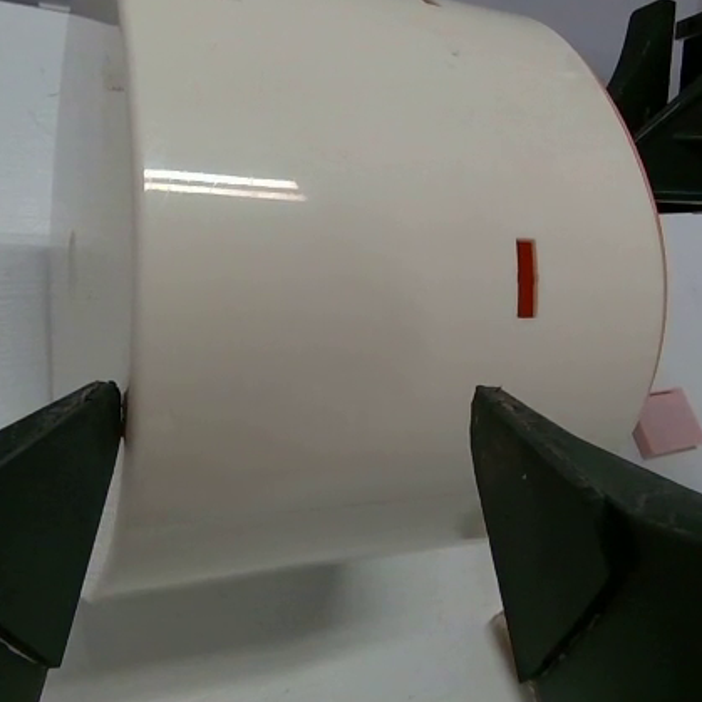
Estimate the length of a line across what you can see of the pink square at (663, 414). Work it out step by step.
Physical span: about 5.1 cm
Edge pixels: (658, 393), (673, 453)
Apparent span = sqrt((673 - 658)^2 + (453 - 393)^2) = 62 px
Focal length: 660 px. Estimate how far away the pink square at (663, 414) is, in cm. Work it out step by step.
Depth = focal length * physical span / apparent span = 660 * 5.1 / 62 = 54.3 cm
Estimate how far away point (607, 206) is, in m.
0.203
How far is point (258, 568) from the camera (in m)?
0.207
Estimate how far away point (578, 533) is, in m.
0.087
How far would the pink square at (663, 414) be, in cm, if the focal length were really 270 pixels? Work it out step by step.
Depth = focal length * physical span / apparent span = 270 * 5.1 / 62 = 22.2 cm
